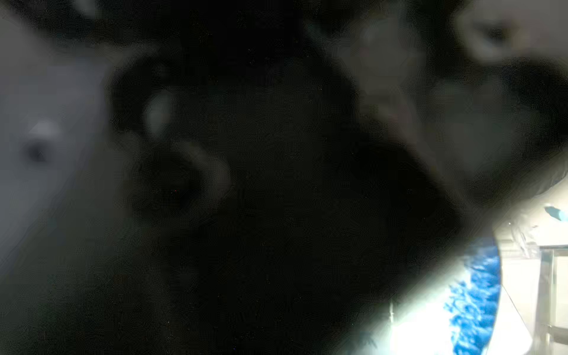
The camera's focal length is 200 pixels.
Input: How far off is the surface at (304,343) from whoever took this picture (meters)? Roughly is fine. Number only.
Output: 0.05
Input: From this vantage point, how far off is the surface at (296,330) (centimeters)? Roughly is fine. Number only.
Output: 5
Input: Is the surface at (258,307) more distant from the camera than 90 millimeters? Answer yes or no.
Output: no
